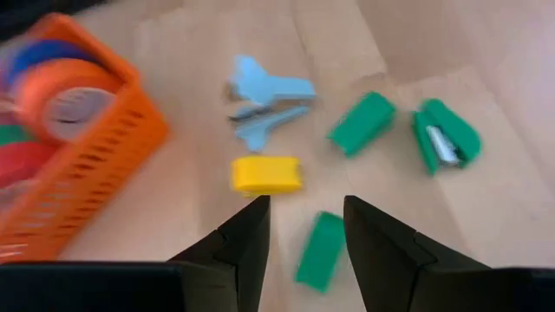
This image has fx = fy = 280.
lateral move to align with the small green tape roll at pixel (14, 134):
left 0.175 m
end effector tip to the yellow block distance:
0.048 m
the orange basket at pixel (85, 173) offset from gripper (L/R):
left 0.125 m
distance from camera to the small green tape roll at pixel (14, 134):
0.173 m
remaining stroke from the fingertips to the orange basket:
0.054 m
